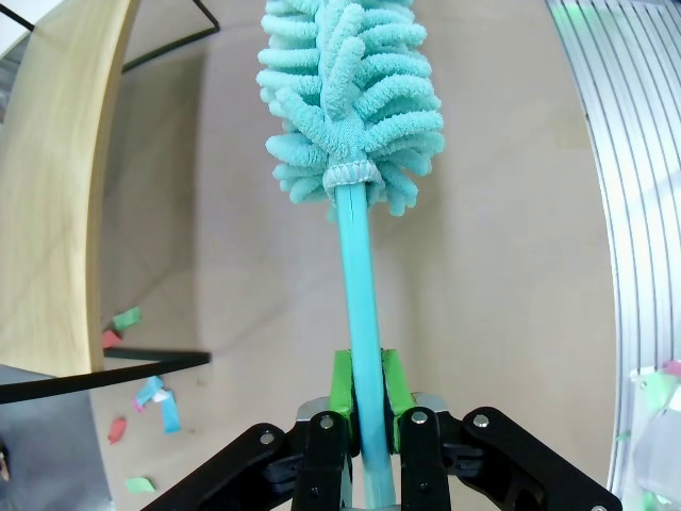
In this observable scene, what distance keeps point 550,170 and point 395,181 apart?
0.257 meters

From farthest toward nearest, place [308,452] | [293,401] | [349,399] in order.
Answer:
[293,401] → [349,399] → [308,452]

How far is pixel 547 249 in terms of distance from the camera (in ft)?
1.022

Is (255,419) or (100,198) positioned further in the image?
(255,419)

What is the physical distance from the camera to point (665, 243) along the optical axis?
399 millimetres

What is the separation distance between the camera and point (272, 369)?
35.6 centimetres

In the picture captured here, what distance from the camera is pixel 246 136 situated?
1.272 feet

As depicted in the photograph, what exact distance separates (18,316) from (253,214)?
0.250 metres

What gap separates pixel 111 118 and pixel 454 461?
31.1 cm

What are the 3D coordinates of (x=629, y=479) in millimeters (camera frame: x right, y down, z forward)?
(397, 303, 368)

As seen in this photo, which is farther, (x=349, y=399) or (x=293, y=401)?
(x=293, y=401)

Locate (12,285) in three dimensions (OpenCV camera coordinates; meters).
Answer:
(-0.294, 0.021, 0.250)

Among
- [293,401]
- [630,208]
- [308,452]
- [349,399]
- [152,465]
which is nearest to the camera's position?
[308,452]

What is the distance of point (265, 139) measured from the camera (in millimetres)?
381

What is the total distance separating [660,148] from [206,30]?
65.4 cm

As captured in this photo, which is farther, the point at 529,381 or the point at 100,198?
the point at 529,381

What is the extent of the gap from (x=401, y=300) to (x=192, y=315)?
21.6 centimetres

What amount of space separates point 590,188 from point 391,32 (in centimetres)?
28.7

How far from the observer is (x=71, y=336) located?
22.4cm

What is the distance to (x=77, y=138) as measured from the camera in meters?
0.242

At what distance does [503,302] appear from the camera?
316mm

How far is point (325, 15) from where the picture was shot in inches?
4.45

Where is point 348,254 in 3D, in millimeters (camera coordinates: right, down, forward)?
(1, -2, 115)
